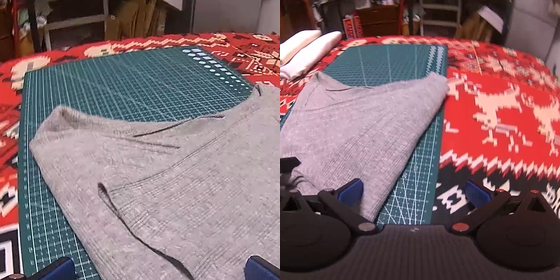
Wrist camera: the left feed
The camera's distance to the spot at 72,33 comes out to 180.9 centimeters.
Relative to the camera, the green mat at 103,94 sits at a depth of 32.7 centimeters.
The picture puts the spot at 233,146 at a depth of 21.8 centimeters.
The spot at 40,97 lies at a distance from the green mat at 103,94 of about 8.2 centimeters.
